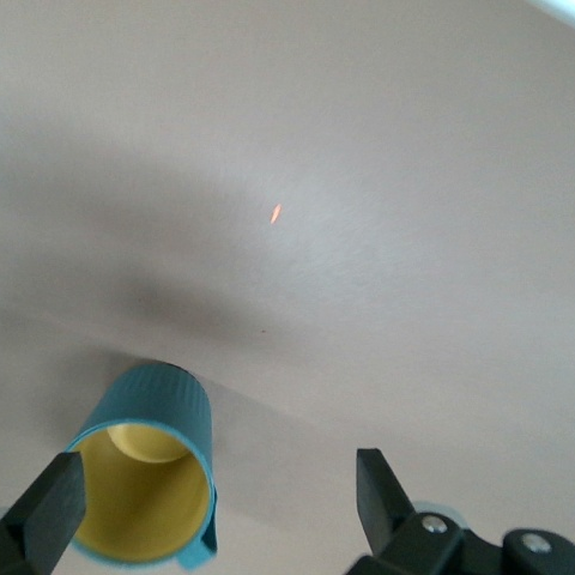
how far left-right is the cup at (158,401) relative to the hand I'd say 3.8cm to the left.
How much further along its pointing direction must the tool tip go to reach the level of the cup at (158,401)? Close to 8.8cm.
